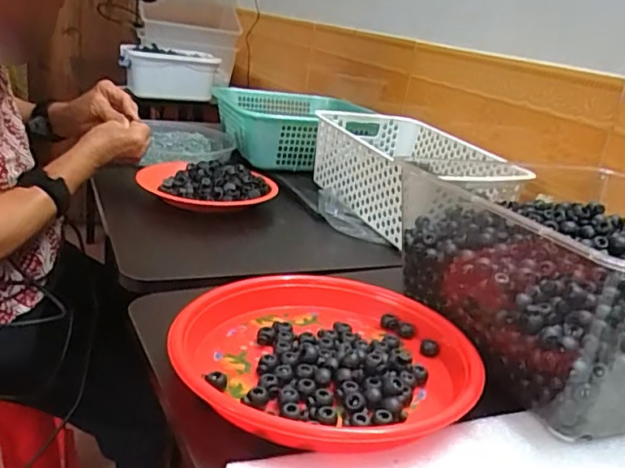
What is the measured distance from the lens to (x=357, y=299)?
566mm

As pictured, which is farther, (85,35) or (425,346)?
(85,35)

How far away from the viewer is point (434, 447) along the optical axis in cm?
39.1

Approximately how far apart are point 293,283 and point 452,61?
1.762 ft

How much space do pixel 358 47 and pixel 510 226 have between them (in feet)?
2.56

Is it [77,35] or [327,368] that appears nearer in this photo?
[327,368]

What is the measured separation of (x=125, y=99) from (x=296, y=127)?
10.35 inches

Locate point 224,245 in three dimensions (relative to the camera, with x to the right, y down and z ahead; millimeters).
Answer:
(-115, 15, 763)

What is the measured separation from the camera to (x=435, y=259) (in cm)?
55.1

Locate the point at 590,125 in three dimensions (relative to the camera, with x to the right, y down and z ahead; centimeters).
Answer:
(35.5, -13.9, 72.9)

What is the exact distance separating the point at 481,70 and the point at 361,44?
0.39m

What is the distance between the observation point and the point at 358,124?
0.95 metres

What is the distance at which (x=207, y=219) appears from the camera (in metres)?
0.78

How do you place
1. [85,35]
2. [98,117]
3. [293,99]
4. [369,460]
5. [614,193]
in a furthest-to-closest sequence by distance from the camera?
[85,35], [293,99], [98,117], [614,193], [369,460]

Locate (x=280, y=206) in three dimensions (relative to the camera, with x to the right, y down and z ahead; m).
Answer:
(-0.047, -0.040, 0.848)

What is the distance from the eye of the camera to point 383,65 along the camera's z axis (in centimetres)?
112.1

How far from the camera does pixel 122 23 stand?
1994 millimetres

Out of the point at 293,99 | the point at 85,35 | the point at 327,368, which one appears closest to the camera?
the point at 327,368

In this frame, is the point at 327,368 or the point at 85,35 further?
the point at 85,35

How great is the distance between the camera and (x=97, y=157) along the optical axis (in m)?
0.79

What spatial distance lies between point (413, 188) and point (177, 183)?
13.59 inches

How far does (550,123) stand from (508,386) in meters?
0.47

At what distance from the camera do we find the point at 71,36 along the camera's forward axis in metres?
2.06
